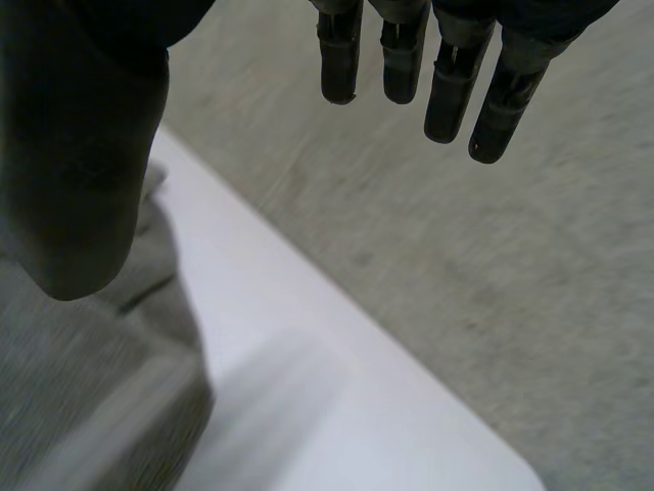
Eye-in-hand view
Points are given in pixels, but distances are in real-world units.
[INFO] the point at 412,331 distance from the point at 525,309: 178 millimeters.
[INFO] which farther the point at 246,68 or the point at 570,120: The point at 246,68.
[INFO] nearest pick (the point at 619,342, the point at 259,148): The point at 619,342.
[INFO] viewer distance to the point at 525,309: 596 millimeters.
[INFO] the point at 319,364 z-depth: 511 millimeters.
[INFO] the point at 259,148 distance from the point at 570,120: 491 millimeters.
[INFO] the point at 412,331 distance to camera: 673 millimeters.
